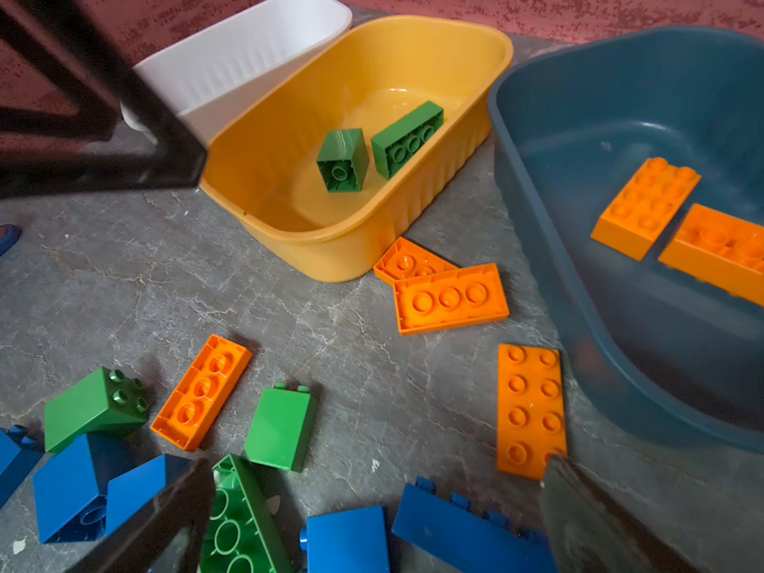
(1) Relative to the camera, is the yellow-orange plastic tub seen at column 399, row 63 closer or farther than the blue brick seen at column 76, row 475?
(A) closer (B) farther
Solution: (B)
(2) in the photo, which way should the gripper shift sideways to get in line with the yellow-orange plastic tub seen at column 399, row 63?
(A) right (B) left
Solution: (A)
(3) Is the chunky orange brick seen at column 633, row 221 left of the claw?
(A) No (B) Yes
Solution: (A)
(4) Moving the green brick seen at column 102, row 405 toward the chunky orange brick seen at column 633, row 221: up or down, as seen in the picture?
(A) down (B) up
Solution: (B)
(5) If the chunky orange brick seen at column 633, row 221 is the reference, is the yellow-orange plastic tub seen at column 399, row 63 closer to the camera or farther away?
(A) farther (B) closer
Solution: (A)
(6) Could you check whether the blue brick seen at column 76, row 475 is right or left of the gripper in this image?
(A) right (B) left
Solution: (B)
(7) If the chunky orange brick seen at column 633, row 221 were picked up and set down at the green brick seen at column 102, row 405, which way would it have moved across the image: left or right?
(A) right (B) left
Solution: (B)
